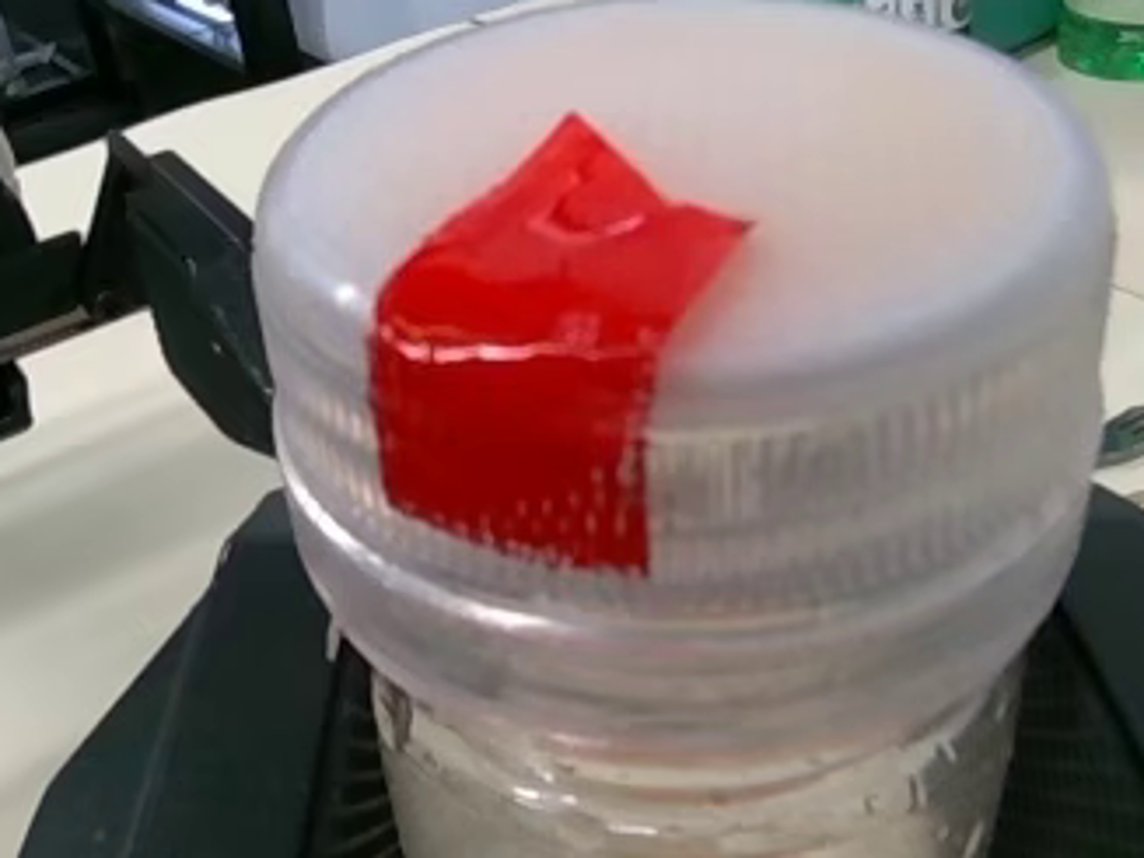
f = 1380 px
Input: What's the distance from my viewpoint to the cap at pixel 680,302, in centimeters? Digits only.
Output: 5.5
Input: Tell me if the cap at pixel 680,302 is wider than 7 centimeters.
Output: nope
